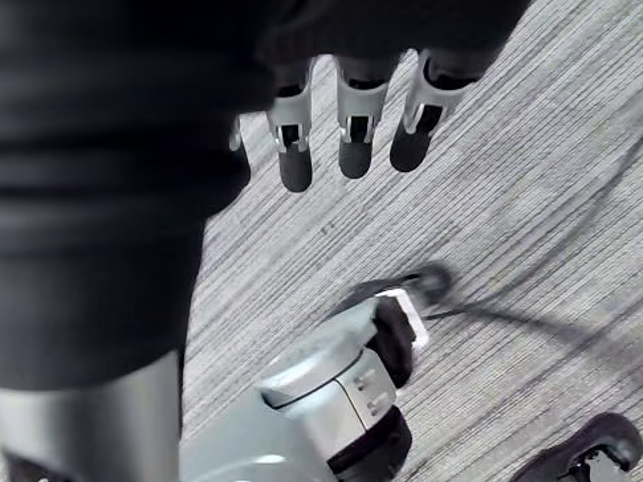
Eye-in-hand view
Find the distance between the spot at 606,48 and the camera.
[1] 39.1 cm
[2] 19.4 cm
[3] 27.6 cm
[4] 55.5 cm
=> 4
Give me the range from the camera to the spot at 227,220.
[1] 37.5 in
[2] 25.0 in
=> 2
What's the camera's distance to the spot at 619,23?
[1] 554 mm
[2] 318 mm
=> 1
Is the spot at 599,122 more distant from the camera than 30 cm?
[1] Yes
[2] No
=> 1
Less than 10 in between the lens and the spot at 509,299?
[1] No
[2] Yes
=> 1
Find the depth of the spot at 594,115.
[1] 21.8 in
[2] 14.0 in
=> 1
